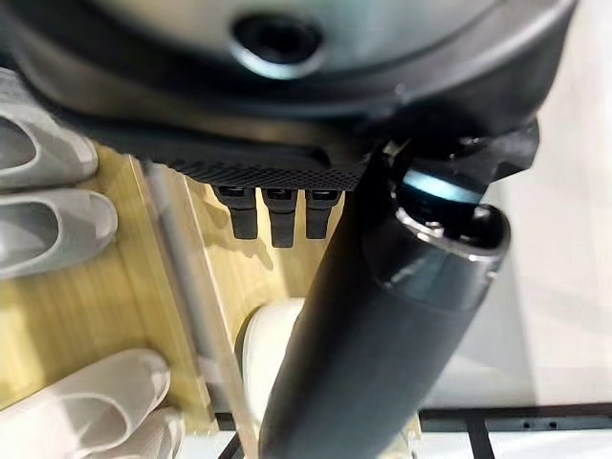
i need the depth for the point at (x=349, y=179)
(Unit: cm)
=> 8.2 cm
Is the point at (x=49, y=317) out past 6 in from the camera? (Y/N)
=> Y
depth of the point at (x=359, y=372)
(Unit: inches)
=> 2.7 in
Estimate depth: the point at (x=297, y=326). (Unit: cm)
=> 8.5 cm
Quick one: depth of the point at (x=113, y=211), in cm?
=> 42.1 cm
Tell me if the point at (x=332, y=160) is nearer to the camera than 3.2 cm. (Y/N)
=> N
